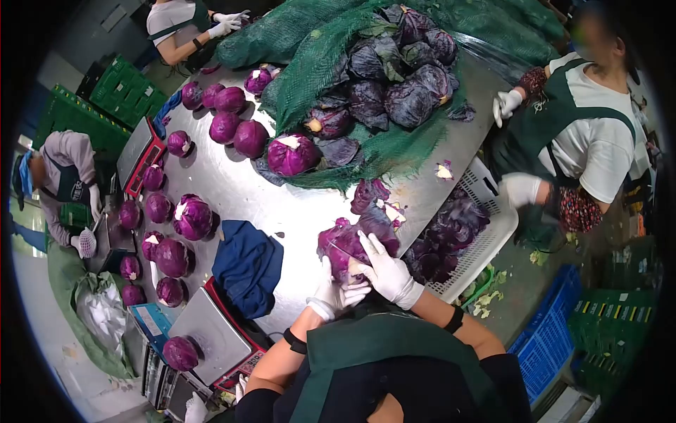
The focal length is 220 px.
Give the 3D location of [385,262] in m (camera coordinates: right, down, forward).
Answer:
(0.083, 0.100, 0.389)

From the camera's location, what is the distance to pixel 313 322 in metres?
0.385

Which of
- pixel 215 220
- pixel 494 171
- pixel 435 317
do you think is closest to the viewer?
pixel 435 317

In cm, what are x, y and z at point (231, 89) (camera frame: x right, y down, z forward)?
(-36.4, -39.7, 57.7)

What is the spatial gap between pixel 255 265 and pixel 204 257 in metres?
0.213

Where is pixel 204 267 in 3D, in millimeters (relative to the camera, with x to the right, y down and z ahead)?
(-438, 188, 575)

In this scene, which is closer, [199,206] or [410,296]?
[410,296]

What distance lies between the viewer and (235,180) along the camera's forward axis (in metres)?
0.615

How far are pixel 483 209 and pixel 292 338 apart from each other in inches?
37.84

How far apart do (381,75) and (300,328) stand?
622mm

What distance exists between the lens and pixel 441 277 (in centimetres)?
85.7

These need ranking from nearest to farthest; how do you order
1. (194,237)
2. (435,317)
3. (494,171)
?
(435,317), (194,237), (494,171)

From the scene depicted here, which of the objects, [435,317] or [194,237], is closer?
[435,317]

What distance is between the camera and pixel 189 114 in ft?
2.305

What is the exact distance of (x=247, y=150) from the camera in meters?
0.540

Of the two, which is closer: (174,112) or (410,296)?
(410,296)

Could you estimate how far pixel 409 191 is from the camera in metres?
0.563

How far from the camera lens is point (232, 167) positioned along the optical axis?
0.624 meters

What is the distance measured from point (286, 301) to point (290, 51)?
2.677 ft

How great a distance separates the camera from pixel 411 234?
1.773 feet

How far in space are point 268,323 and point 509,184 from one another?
0.744 meters

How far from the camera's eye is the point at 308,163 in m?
0.525

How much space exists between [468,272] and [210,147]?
3.586 feet
